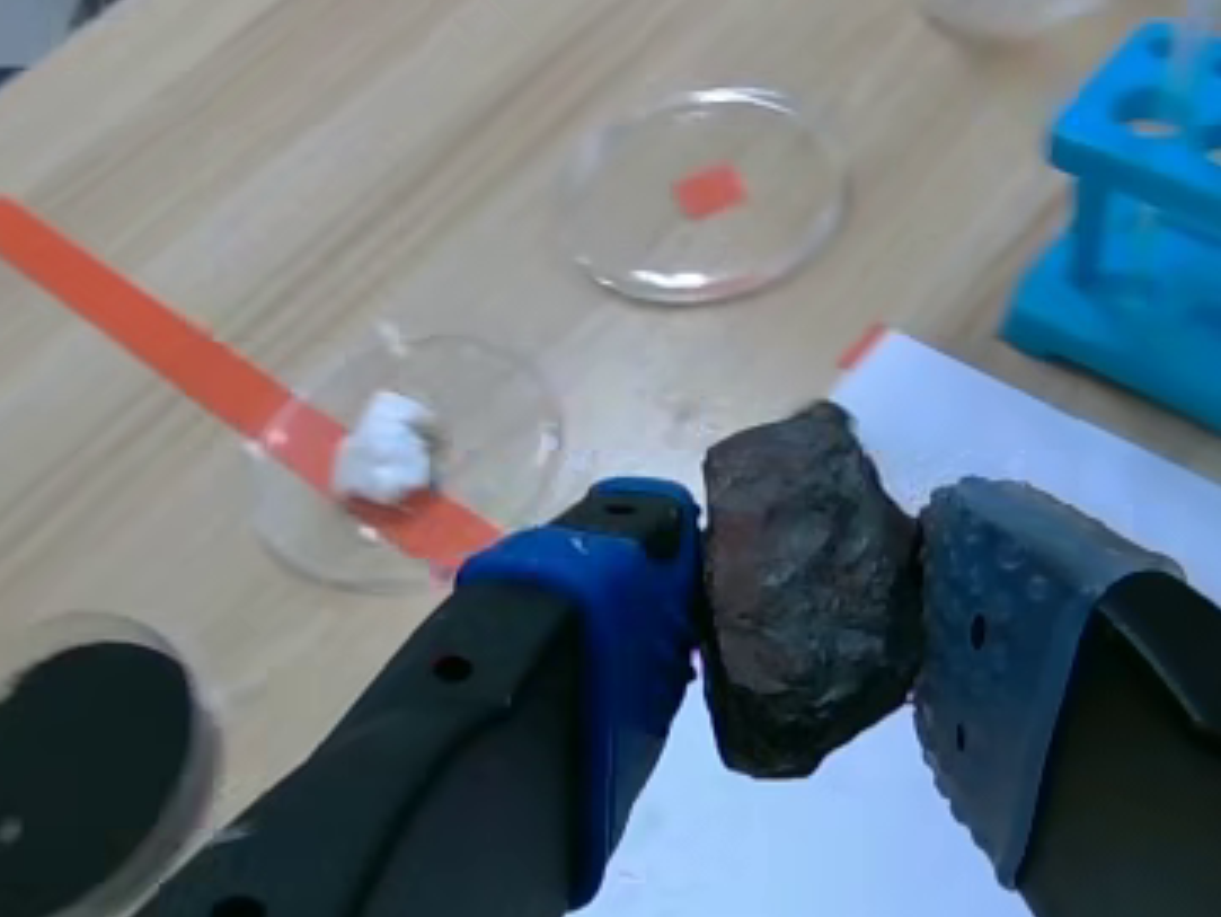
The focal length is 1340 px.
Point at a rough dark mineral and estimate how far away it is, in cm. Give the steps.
Position in the image: (810, 587)
Edges: (811, 404), (811, 773)
Apparent size = 773 - 404 = 369 px
True size ~ 4.0 cm
Distance from the camera = focal length * true size / apparent size = 1340 * 4.0 / 369 = 14.5 cm
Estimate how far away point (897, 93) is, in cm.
43.8
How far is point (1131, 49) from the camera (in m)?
0.322
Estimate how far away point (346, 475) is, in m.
0.373
